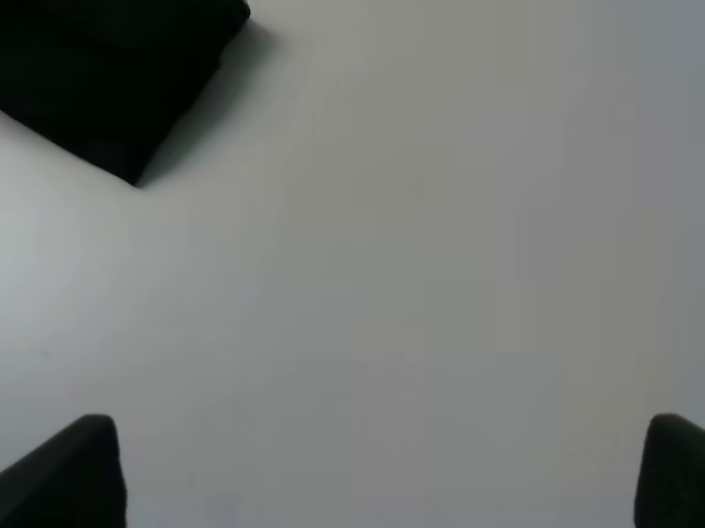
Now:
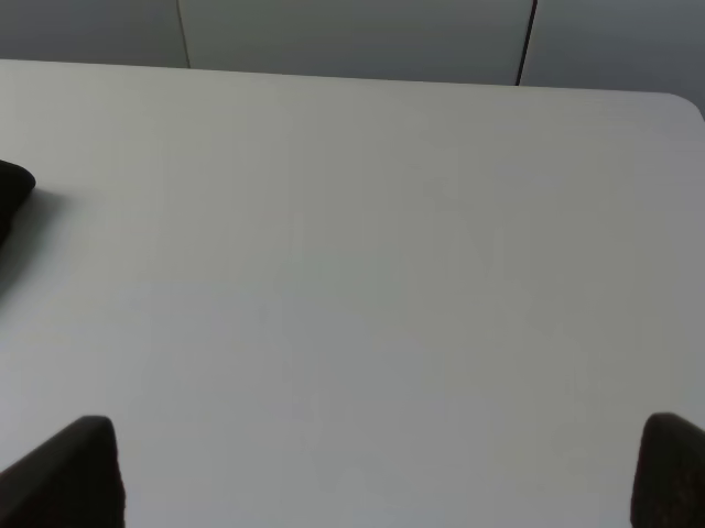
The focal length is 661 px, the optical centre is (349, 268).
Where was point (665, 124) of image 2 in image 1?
out of view
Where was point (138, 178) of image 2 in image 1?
[355, 30]
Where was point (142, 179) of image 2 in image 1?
[359, 32]
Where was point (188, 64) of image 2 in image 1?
out of view
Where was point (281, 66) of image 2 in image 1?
out of view
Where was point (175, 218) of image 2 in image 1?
[384, 89]
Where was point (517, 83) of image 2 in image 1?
out of view
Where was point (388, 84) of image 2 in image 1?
out of view
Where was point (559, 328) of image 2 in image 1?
out of view
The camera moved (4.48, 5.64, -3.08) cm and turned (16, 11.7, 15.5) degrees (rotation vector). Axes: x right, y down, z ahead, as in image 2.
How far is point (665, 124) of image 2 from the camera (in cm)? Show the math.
Same point in image 1: out of view, so can't triangulate
Depth by eye ≈ 61.0 cm
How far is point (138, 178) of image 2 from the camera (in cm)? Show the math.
Same point in image 1: (355, 30)
Lens distortion: small
Corrected for the turn = (355, 30) rotated by (-16, -11.7, -15.5) degrees = (185, 244)
Disparity in y = 244 - 178 = 66 px
Pixels from centre = 244 - 268 = -24 px
Depth = (focal length * move down - pixels from centre * move ahead) / disparity = (661 * 5.64 - (-24) * (-3.08)) / 66 = (3728.04 - 73.92) / 66 = 3654.12 / 66 = 55.4 cm
